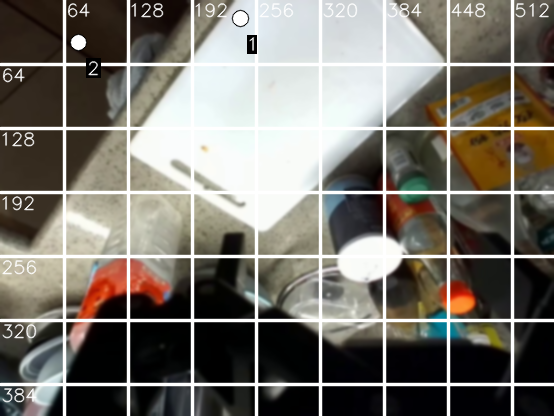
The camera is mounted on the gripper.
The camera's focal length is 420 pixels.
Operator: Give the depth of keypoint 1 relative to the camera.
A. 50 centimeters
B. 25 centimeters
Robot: A.
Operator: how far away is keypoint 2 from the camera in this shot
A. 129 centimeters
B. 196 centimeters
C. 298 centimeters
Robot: A.
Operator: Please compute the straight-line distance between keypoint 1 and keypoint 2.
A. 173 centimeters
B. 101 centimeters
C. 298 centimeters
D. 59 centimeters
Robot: B.
